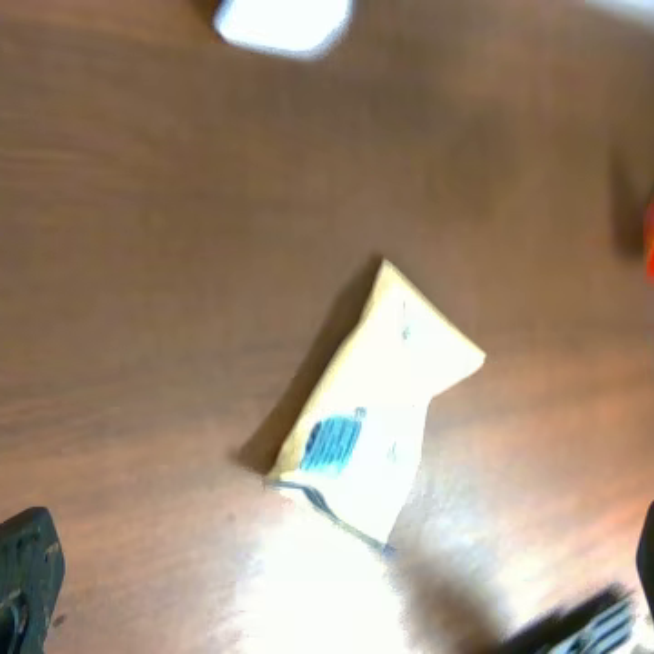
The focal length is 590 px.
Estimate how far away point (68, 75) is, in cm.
38.6
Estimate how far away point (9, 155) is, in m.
0.37
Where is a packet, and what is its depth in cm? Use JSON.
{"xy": [349, 453], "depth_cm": 48.5}
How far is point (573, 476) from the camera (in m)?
0.69
